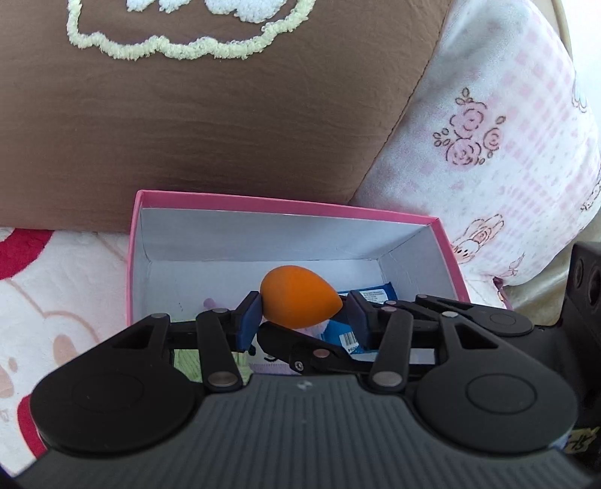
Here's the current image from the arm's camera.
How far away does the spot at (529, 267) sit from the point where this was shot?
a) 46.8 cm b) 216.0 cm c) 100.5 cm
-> a
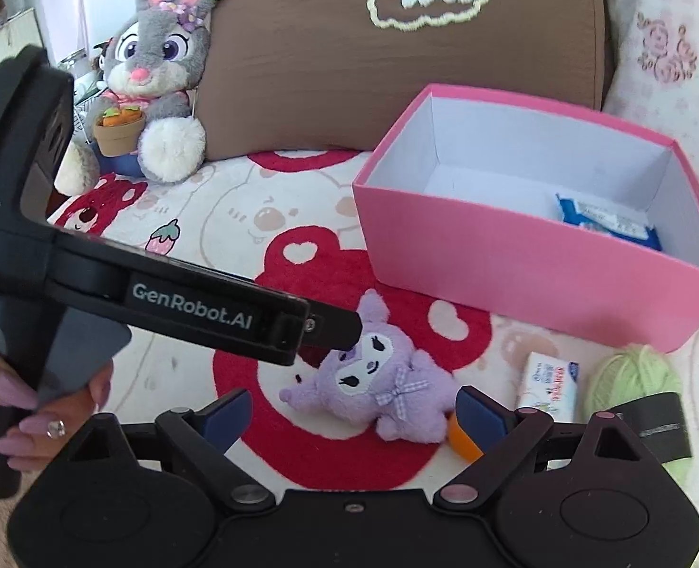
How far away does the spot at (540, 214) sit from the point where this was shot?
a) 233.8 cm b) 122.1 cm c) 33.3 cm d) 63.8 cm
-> c
